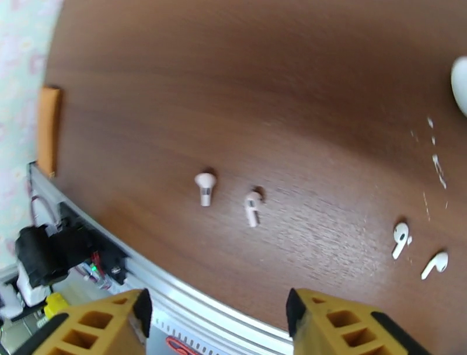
how far ahead along the gripper direction is the small pale earbud at (401, 230)
Reply in plain English. -> The forward distance from the fingertips along the gripper's axis to the small pale earbud at (401, 230) is 59 millimeters.
